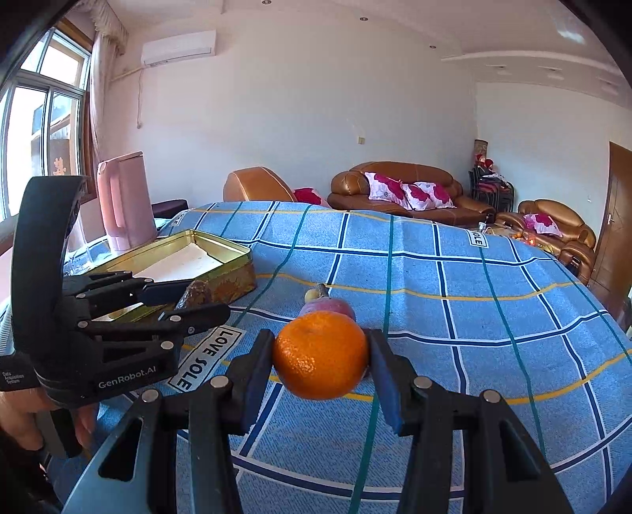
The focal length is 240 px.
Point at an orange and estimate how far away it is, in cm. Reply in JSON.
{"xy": [321, 355], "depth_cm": 9.6}
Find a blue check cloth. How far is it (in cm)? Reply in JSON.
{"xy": [474, 301], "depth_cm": 26.4}
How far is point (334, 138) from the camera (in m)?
2.462
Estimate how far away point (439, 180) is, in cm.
282.2
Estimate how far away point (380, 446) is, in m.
0.128
